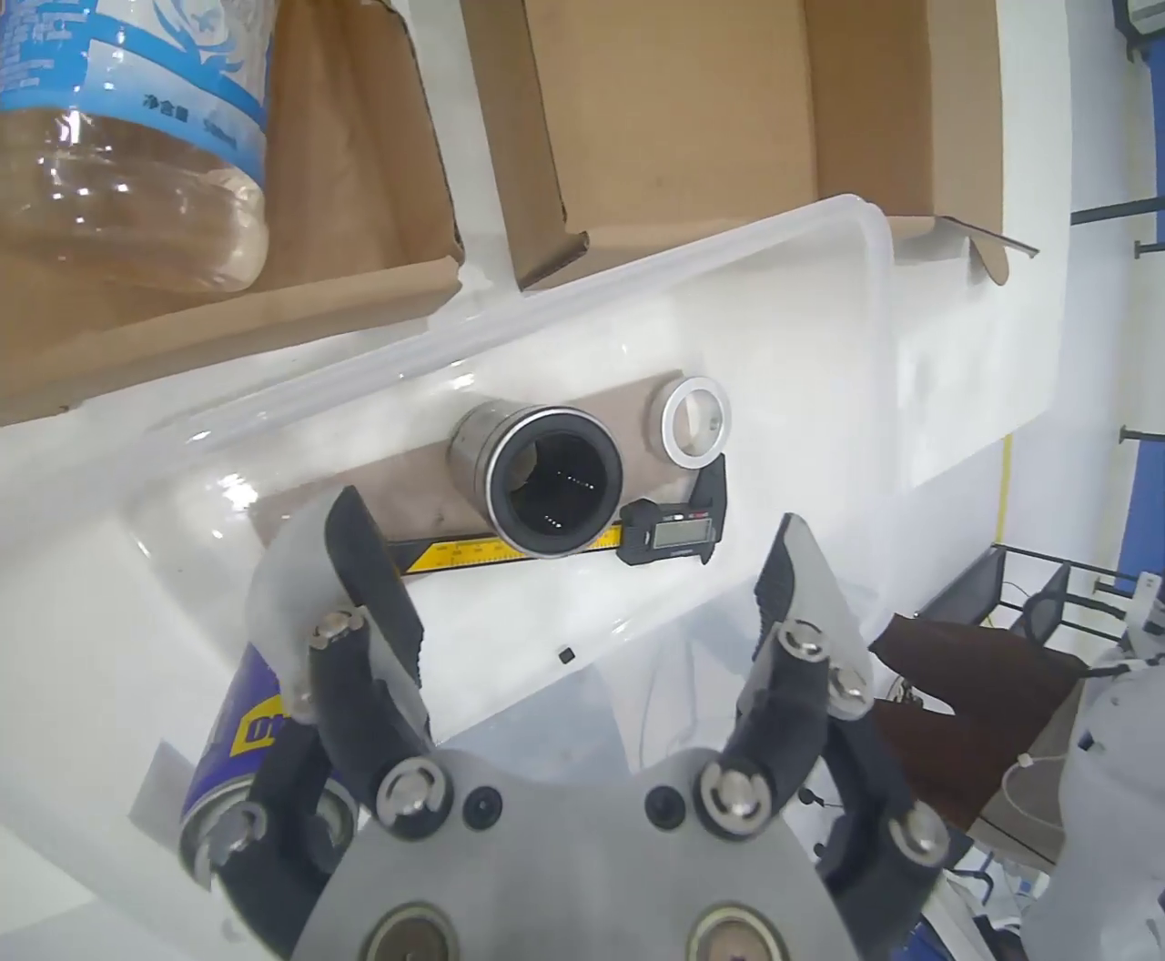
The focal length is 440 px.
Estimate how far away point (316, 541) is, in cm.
9.6
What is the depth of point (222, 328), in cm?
10.0
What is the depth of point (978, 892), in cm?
143.1
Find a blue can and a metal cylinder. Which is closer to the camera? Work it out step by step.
Blue can: pixel (248, 722), depth ≈ 12.1 cm
Metal cylinder: pixel (540, 471), depth ≈ 20.3 cm
Compare the depths: 12.1 < 20.3
Closer to the camera: blue can
